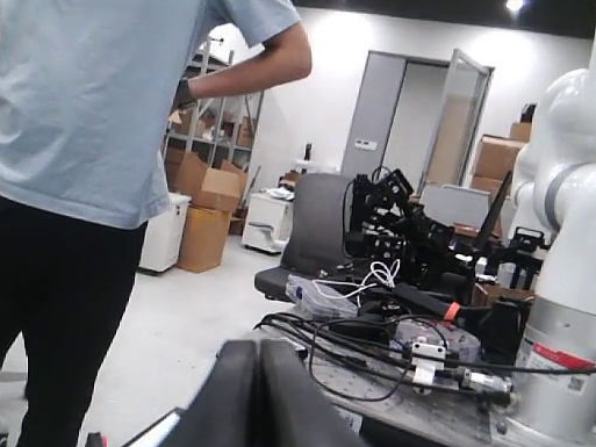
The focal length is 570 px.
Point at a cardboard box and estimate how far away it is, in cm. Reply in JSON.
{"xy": [498, 151], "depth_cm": 320.6}
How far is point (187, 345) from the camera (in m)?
2.696
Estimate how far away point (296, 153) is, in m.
6.584
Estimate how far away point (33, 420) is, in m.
1.078
